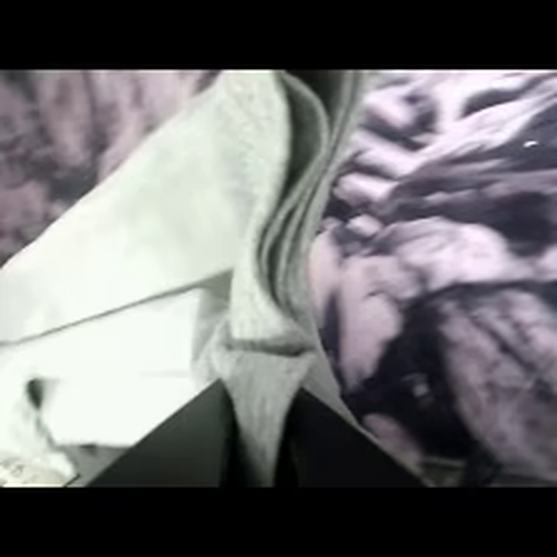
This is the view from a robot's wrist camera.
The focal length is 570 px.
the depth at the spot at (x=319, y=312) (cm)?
25.4
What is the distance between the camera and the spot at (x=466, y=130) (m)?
0.171
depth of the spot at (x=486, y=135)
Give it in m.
0.168
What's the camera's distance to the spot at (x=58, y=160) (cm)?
34.3
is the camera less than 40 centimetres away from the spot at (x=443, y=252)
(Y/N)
Y
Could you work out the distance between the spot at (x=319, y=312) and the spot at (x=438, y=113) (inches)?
4.1
